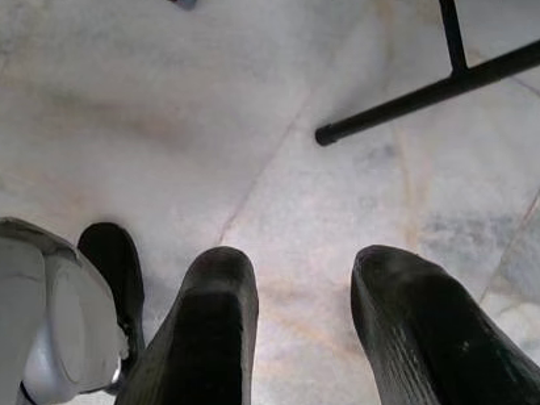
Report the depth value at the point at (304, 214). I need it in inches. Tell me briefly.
Seen from the camera, the point at (304, 214) lies at a depth of 25.8 in.

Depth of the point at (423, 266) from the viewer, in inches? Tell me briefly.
From the lens, the point at (423, 266) is about 3.3 in away.

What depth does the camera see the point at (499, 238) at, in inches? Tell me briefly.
The camera is separated from the point at (499, 238) by 27.5 in.

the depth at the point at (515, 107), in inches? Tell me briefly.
The camera sees the point at (515, 107) at a depth of 28.3 in.

